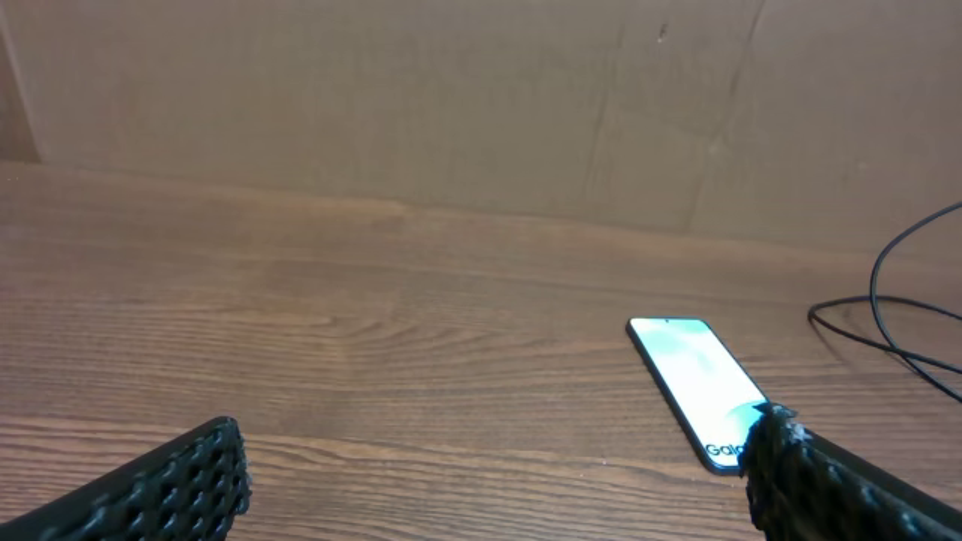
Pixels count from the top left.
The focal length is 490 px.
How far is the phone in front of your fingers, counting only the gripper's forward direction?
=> 0.210 m.
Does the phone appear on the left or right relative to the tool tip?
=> Right.
